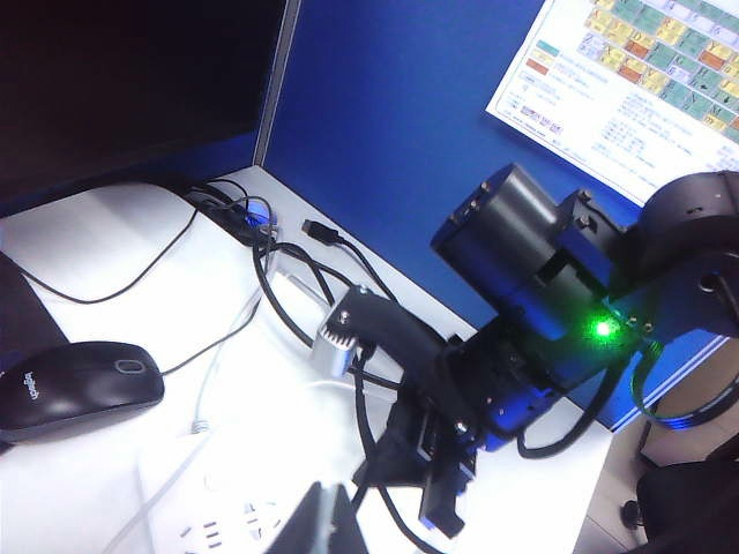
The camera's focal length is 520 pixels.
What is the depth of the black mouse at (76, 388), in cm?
36.4
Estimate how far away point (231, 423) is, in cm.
40.3
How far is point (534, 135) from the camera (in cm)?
50.4
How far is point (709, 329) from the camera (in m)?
0.23
